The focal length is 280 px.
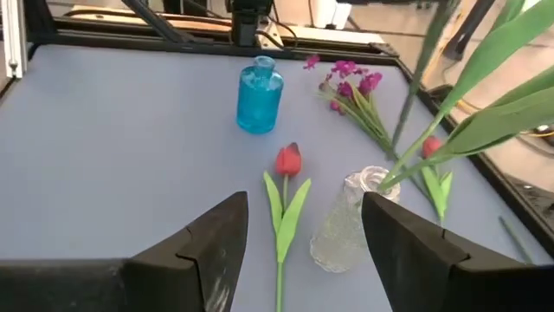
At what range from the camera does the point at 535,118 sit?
12.7cm

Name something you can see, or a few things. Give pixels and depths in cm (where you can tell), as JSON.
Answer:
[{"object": "clear glass vase", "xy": [344, 230]}, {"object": "magenta-purple sprig", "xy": [348, 85], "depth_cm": 51.8}, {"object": "red tulip bud", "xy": [288, 162], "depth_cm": 36.7}]

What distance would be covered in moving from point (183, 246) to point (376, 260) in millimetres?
63

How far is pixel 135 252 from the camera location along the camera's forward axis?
0.283m

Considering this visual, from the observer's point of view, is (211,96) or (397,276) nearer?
(397,276)

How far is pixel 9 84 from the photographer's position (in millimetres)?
412

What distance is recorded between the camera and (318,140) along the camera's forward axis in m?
0.450

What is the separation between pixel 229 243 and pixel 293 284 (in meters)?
0.240

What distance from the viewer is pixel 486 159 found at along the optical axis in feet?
1.542

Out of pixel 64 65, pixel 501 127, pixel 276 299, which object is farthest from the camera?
pixel 64 65

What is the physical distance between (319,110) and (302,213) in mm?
224

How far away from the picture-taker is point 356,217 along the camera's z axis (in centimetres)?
23.7

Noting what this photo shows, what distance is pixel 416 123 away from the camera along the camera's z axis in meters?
0.532

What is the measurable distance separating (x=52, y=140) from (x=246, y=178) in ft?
0.835

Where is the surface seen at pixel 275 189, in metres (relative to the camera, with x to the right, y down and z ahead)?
(-0.007, 0.040, 0.353)

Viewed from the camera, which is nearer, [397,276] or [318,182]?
[397,276]

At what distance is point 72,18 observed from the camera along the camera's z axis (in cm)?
53.2

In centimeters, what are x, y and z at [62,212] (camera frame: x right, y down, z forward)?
(-23.5, 6.0, 29.7)
